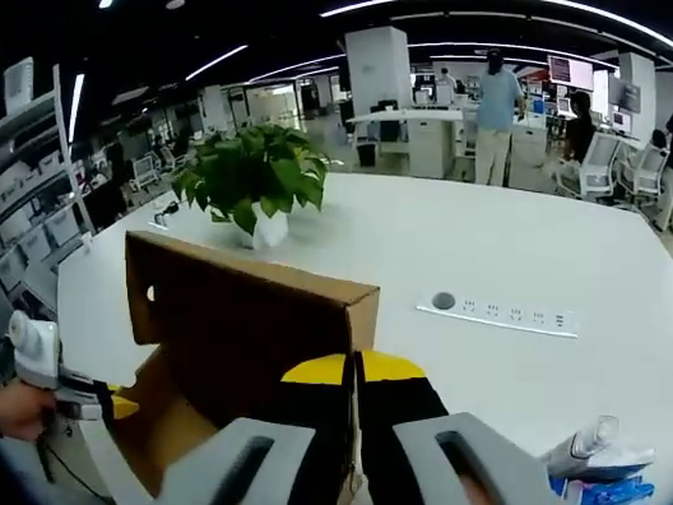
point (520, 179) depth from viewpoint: 83 inches
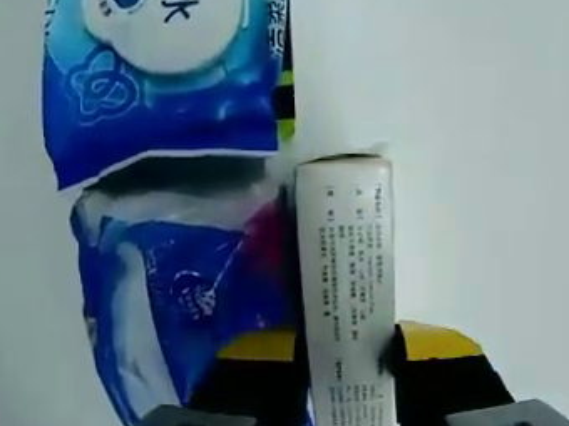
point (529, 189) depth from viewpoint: 6 inches
